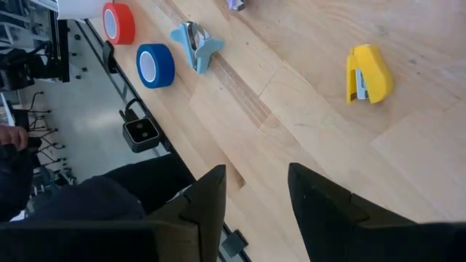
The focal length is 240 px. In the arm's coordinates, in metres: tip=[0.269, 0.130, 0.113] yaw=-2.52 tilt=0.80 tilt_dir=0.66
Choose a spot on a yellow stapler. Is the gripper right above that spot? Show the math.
Yellow stapler: pixel (368, 73)
Going straight down, the gripper lands at: (351, 118)
Error right in the picture: about 0.010 m
Error up in the picture: about 0.037 m
Picture right, in the arm's axes = (cos(yaw), sin(yaw)) = (cos(-2.52), sin(-2.52)) = (-0.813, -0.582)
Picture up, in the arm's axes = (-sin(yaw), cos(yaw)) = (0.582, -0.813)
Move = error right * picture right + error up * picture up = 0.010 * (-0.813, -0.582) + 0.037 * (0.582, -0.813) = (0.013, -0.036) m
Goal = tip + move = (0.269, 0.130) + (0.013, -0.036) = (0.282, 0.094) m
Distance to move = sqrt(0.013^2 + (-0.036)^2) = 0.038 m
Lined up (within 0.02 m)? 0.038 >= 0.02, so no
